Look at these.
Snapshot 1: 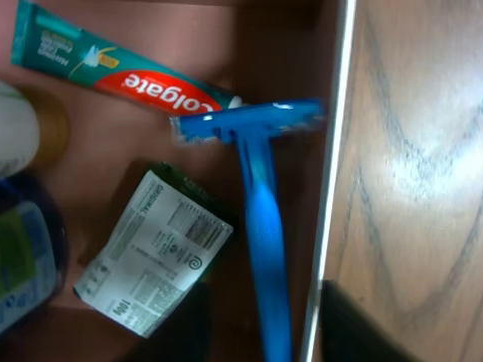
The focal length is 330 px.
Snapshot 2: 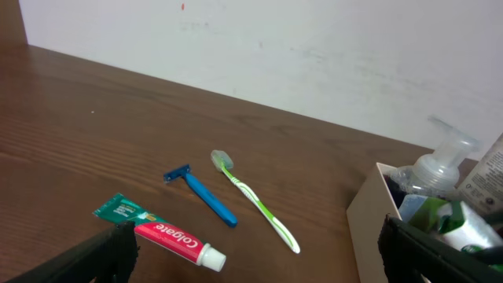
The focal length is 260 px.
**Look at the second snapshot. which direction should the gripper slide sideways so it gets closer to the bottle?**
right

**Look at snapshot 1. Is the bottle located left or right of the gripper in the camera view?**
left

